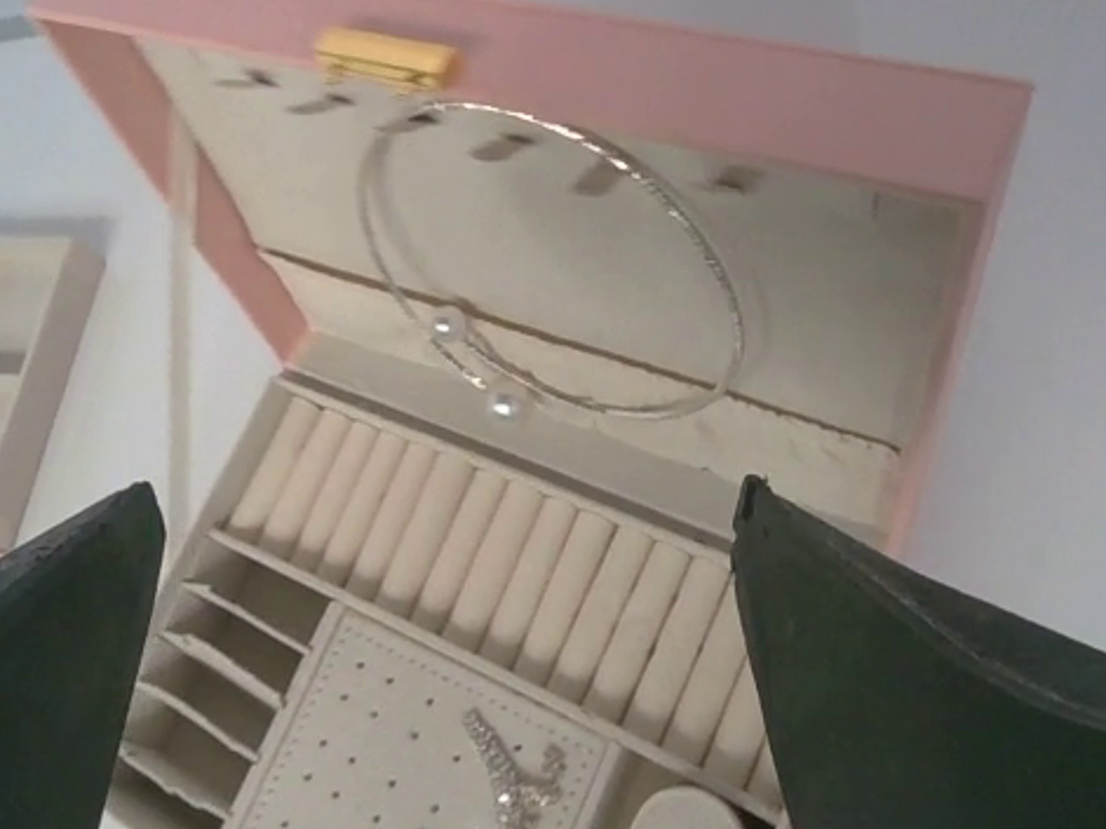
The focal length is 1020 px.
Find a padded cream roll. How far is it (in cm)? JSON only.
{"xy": [297, 421], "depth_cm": 38.9}
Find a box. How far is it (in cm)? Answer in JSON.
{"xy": [435, 534], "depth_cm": 35.4}
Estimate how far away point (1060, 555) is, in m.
0.348
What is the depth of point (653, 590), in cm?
32.2
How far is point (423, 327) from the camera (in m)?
0.335
